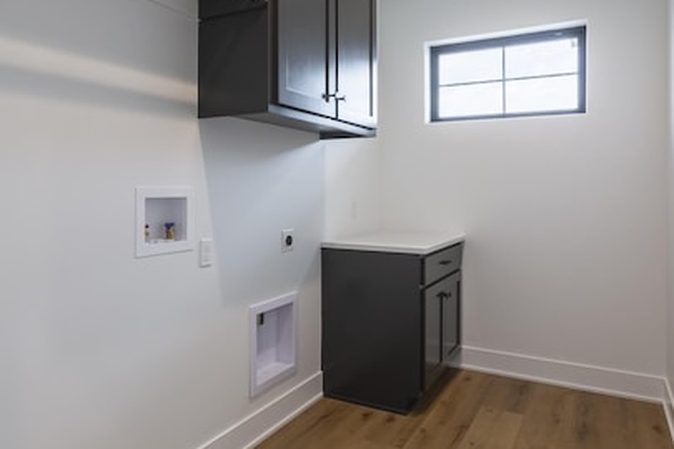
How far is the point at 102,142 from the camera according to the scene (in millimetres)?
1585

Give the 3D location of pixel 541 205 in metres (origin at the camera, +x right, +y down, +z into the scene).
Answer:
(1.31, -0.13, 3.17)

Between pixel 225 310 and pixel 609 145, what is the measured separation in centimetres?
245

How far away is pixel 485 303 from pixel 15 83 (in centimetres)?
295

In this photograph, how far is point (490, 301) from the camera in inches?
132

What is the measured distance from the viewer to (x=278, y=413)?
2554 millimetres

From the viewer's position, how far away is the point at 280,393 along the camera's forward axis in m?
2.58

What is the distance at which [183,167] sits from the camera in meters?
1.90

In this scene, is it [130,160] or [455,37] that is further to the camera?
[455,37]

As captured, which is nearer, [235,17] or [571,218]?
[235,17]

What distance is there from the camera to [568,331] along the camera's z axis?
315cm

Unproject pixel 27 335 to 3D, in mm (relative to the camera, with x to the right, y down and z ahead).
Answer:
(-909, 321, 1407)

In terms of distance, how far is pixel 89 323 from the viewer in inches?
62.0

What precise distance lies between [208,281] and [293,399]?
38.5 inches

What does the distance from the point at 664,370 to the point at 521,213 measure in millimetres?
1176

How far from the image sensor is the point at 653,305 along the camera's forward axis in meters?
2.94

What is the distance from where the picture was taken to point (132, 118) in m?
1.68

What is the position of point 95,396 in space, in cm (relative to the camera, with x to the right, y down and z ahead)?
(-81, 57, 162)

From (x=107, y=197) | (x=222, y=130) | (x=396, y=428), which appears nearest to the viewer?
(x=107, y=197)

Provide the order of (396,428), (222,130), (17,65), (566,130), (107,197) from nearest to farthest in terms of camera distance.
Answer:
(17,65), (107,197), (222,130), (396,428), (566,130)

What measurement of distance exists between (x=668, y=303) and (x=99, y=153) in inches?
119

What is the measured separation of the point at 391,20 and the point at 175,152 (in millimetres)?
2330

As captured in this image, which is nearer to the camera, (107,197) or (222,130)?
(107,197)
